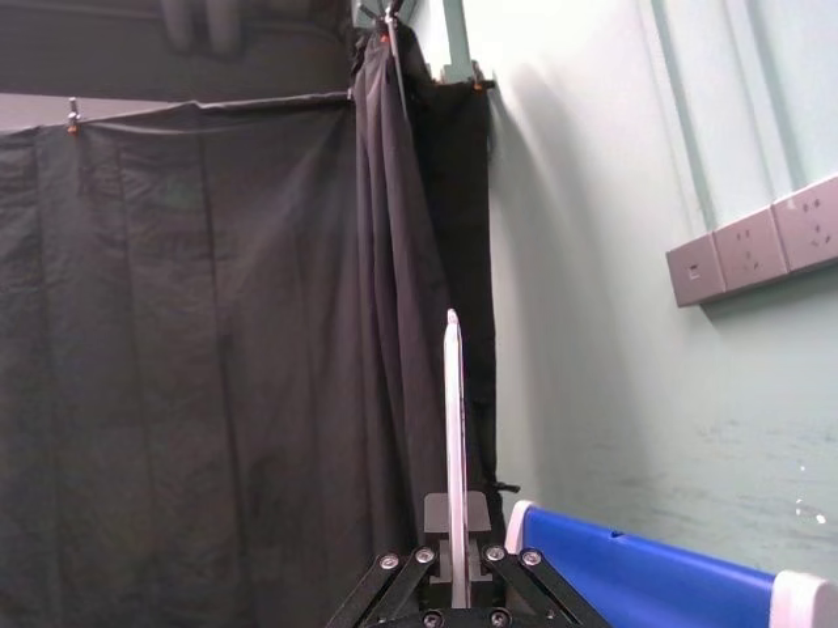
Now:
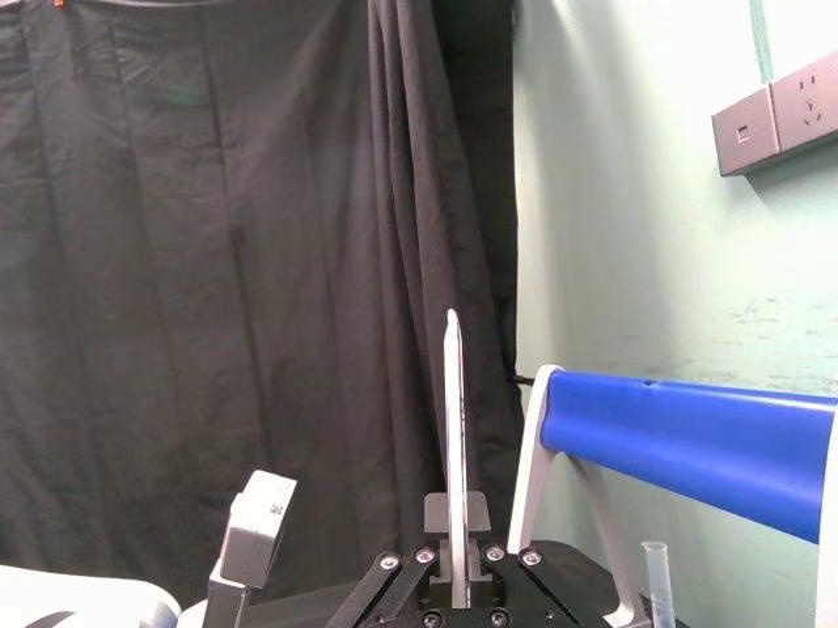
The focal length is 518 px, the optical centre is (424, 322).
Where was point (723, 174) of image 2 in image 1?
[679, 305]
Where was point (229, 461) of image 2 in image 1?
[203, 576]
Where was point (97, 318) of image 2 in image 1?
[77, 425]
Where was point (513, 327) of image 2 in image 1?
[493, 434]
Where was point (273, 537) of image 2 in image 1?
out of view
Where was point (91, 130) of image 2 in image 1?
[89, 242]
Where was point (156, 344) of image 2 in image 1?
[136, 452]
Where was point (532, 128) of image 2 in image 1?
[507, 244]
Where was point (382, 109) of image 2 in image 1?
[368, 229]
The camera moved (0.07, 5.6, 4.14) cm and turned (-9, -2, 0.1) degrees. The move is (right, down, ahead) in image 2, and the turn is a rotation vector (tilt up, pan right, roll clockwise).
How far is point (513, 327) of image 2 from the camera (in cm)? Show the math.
Same point in image 1: (493, 434)
Lens distortion: small
Without the rotation = (493, 434) rotated by (9, 2, -0.1) degrees = (510, 351)
Shift in y = 351 - 327 = 24 px
Pixels from centre = 351 - 322 = 29 px
Depth = (focal length · move down - pixels from centre · move ahead) / shift = (518 · 5.6 - 29 · 4.14) / 24 = (2900.8 - 120.06) / 24 = 2780.74 / 24 = 115.9 cm
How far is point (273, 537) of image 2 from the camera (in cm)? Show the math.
Same point in image 1: out of view, so can't triangulate
Estimated depth ≈ 23.7 cm
